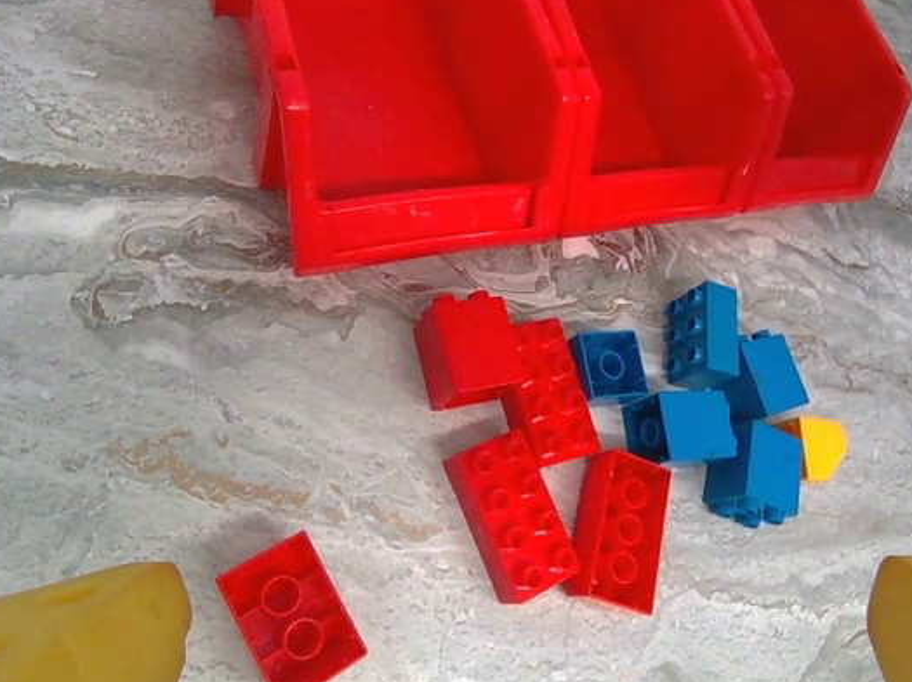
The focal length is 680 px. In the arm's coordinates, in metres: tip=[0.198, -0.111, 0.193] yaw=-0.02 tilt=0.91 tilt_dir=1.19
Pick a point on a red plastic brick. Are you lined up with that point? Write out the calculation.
Red plastic brick: at (301, 636)
Spot straight below the gripper: (327, 608)
Error right in the picture ≈ -0.008 m
Error up in the picture ≈ -0.008 m
Picture right, in the arm's axes = (cos(yaw), sin(yaw)) = (cos(-0.02), sin(-0.02)) = (1.000, -0.020)
Picture up, in the arm's axes = (-sin(yaw), cos(yaw)) = (0.020, 1.000)
Move = error right · picture right + error up · picture up = -0.008 · (1.000, -0.020) + (-0.008) · (0.020, 1.000) = (-0.008, -0.008) m
New position = tip + move = (0.198, -0.111) + (-0.008, -0.008) = (0.190, -0.119) m
Length of the move = √((-0.008)² + (-0.008)²) = 0.011 m
Lined up (within 0.02 m)? 0.011 < 0.02, so yes
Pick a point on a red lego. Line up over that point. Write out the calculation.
Red lego: at (520, 537)
Spot straight below the gripper: (327, 608)
Error right in the picture ≈ 0.072 m
Error up in the picture ≈ 0.027 m
Picture right, in the arm's axes = (cos(yaw), sin(yaw)) = (cos(-0.02), sin(-0.02)) = (1.000, -0.020)
Picture up, in the arm's axes = (-sin(yaw), cos(yaw)) = (0.020, 1.000)
Move = error right · picture right + error up · picture up = 0.072 · (1.000, -0.020) + 0.027 · (0.020, 1.000) = (0.073, 0.026) m
New position = tip + move = (0.198, -0.111) + (0.073, 0.026) = (0.271, -0.085) m
Length of the move = √(0.073² + 0.026²) = 0.077 m
Lined up before the move (within 0.02 m)? 0.077 ≥ 0.02, so no
